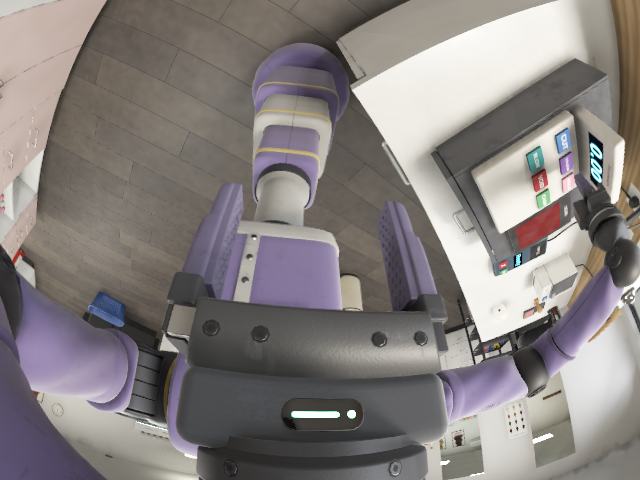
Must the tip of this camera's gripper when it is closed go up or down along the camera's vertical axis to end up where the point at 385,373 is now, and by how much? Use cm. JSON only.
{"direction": "down", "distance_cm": 5.2}

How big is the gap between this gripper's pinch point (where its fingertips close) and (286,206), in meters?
0.340

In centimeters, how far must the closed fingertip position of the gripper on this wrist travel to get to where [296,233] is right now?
25.1

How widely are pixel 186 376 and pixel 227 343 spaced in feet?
0.045

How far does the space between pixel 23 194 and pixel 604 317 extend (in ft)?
10.145

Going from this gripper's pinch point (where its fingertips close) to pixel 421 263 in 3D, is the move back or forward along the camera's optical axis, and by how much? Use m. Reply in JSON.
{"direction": "back", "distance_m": 0.028}

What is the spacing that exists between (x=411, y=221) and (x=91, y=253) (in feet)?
10.285

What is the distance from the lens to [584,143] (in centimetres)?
28.5

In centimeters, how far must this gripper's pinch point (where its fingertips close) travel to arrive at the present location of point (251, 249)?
23.3

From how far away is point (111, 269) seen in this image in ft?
7.639

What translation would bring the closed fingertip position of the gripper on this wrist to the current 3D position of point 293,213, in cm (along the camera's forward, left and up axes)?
(33.2, 4.3, 2.9)

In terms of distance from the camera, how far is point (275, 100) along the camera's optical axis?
0.669m

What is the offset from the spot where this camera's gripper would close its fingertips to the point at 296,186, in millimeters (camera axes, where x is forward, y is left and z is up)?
(386, 43, 88)

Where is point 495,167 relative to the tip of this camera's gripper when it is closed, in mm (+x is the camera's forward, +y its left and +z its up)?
(231, -291, 101)

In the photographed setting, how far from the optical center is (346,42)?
2.397 ft

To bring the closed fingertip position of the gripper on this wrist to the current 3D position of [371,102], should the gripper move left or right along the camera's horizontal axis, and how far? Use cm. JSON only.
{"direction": "right", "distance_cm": 9.2}

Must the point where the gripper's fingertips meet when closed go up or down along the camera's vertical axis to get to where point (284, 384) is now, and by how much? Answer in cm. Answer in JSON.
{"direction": "down", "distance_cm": 5.1}

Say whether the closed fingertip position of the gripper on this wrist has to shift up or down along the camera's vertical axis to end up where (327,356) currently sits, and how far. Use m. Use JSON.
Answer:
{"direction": "down", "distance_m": 0.047}

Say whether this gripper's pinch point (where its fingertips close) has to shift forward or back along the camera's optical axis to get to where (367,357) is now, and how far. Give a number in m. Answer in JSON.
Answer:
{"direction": "back", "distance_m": 0.066}

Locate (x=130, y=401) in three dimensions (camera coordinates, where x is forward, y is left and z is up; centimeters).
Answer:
(19.5, 20.1, -17.1)
